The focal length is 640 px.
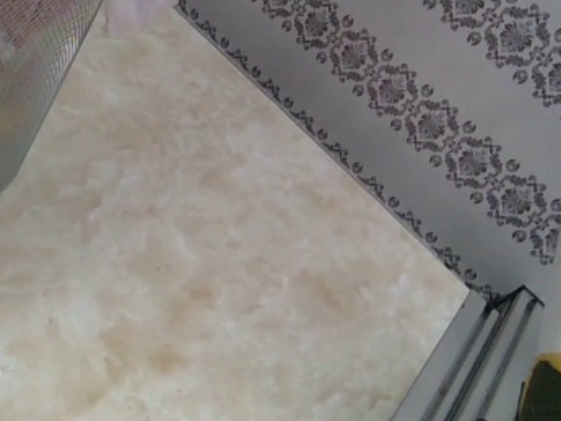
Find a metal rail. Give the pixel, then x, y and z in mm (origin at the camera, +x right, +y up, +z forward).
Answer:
[456,402], at (150, -165, 597)

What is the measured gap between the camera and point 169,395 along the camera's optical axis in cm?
45.2

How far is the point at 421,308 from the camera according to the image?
64.7 cm

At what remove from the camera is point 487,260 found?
76.5cm

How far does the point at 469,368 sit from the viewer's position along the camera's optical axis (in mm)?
640

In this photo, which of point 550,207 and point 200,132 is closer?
point 200,132

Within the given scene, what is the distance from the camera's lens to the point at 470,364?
645 millimetres

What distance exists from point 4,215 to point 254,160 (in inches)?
10.66

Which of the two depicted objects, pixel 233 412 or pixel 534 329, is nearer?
pixel 233 412

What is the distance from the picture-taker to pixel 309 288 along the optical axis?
58.6 cm

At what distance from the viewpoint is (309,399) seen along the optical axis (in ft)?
1.682

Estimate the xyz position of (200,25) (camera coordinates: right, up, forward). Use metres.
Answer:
(-0.107, 0.250, 0.841)

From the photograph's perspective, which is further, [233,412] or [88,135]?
[88,135]

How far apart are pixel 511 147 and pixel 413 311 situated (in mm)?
207

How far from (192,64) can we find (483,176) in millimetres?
342

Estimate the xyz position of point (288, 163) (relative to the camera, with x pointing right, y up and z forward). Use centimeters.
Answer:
(0.7, 5.0, 68.2)

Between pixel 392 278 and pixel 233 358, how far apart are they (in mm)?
215

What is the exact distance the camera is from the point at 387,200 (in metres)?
0.802
